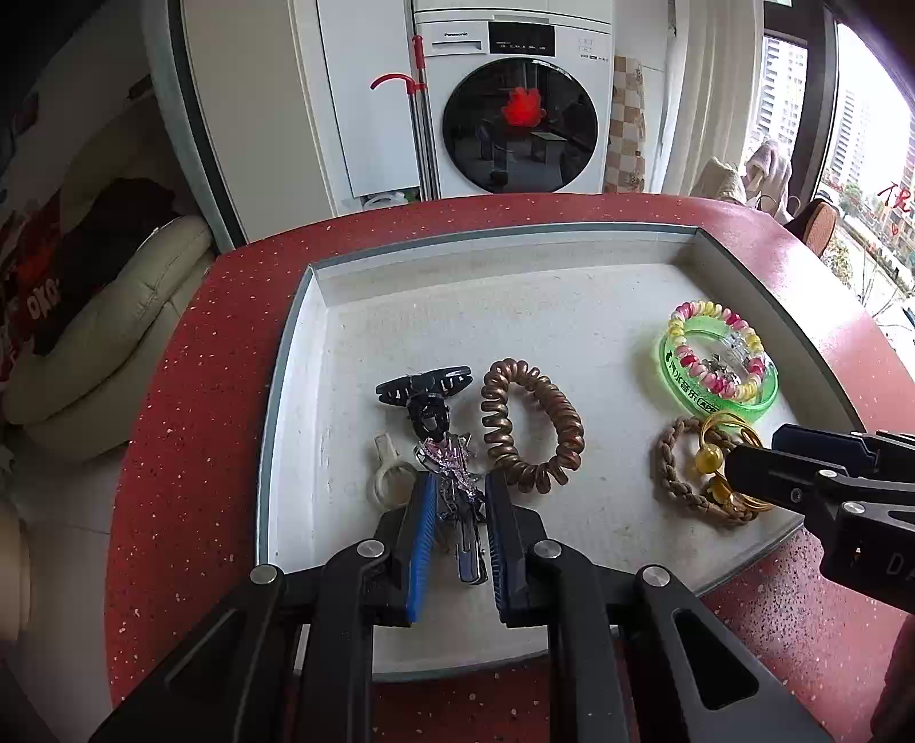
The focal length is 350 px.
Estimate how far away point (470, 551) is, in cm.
11.5
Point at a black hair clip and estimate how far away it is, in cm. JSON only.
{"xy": [421, 393], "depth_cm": 15.0}
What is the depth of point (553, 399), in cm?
14.7
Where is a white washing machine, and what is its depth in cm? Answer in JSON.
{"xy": [500, 104], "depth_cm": 78.2}
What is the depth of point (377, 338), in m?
0.198
